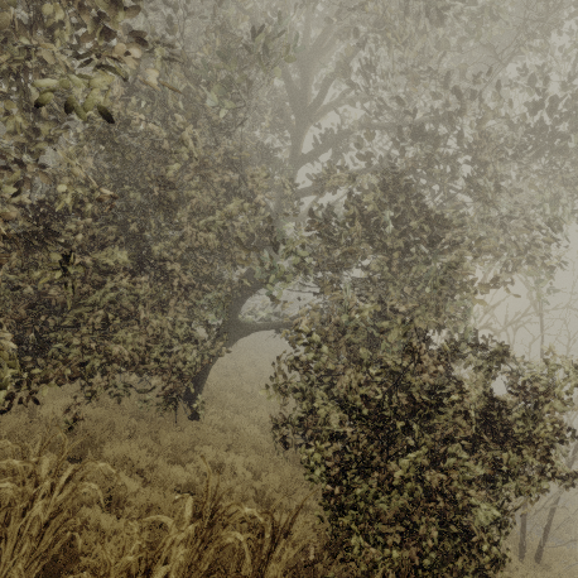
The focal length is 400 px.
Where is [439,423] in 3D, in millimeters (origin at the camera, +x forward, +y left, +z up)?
(4750, -1877, -1670)

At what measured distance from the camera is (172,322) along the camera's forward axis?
7.97m

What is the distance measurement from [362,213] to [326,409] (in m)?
3.23

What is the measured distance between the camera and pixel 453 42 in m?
9.48

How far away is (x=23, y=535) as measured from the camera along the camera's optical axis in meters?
4.14

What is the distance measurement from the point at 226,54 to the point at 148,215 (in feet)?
9.47

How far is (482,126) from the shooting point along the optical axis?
664 cm

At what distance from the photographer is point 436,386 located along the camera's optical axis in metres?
4.53

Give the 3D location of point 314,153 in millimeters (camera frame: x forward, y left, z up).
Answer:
(10566, -721, 3469)

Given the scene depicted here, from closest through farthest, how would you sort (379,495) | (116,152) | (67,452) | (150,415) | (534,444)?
(534,444), (67,452), (379,495), (116,152), (150,415)

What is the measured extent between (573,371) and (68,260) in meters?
5.31

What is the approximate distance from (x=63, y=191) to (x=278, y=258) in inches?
278

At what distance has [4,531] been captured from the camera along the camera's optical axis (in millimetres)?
4080

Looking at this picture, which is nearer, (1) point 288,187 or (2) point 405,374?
(2) point 405,374

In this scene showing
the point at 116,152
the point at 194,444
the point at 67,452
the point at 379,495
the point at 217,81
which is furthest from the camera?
the point at 194,444

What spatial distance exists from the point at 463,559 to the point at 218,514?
286cm

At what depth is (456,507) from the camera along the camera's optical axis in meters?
4.58

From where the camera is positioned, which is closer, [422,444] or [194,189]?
[422,444]

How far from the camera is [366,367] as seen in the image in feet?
16.3

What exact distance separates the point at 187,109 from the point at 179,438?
6002mm

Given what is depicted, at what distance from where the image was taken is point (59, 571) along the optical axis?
15.2ft

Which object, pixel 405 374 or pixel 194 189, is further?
pixel 194 189

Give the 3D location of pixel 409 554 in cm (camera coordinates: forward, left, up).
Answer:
(447, -142, -312)
